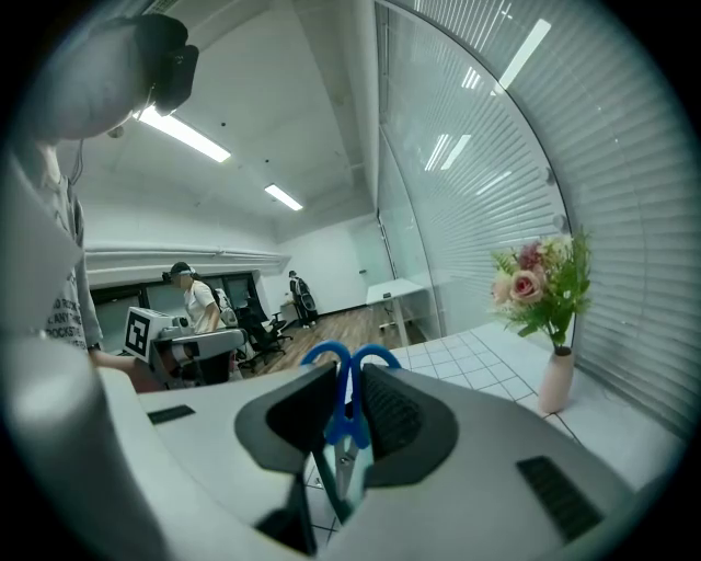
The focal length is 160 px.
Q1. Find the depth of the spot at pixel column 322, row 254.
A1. roughly 4.68 m

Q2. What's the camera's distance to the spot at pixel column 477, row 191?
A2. roughly 0.47 m

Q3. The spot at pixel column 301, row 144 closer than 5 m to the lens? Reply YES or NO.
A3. YES

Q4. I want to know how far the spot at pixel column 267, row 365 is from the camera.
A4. roughly 2.48 m

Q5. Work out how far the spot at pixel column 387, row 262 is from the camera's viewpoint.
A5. roughly 4.47 m

